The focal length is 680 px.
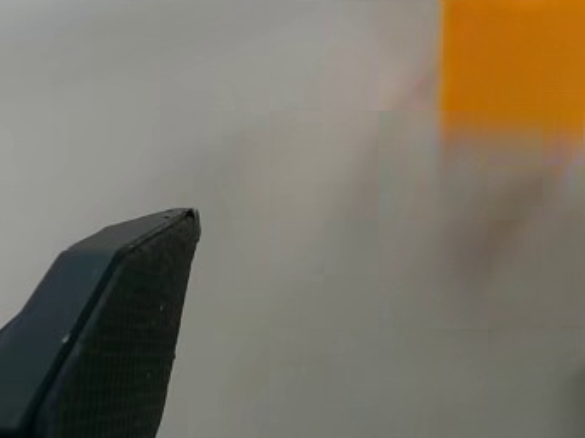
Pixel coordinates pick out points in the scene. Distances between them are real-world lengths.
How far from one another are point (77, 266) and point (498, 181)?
0.09m

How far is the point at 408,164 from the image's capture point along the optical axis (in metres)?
0.14

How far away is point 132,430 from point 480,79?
91 mm

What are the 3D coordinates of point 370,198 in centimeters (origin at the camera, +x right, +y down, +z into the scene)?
(1.6, -0.4, 13.8)

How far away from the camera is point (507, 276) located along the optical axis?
4.64 inches

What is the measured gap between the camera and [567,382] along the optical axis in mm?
102

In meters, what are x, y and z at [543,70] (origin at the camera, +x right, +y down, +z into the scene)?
(0.047, -0.028, 0.122)

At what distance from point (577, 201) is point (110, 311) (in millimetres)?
91

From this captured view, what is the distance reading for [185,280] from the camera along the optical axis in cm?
9.8

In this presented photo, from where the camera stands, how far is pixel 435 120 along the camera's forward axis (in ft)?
0.48

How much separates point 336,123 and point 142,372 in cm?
8.7

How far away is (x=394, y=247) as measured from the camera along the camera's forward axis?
129mm

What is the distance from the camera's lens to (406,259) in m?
0.13

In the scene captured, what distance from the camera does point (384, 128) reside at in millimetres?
149

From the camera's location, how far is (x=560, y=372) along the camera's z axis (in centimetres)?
10.3

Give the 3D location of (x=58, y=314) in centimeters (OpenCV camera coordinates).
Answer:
(-2.2, 0.9, 6.9)

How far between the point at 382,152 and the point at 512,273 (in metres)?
0.04
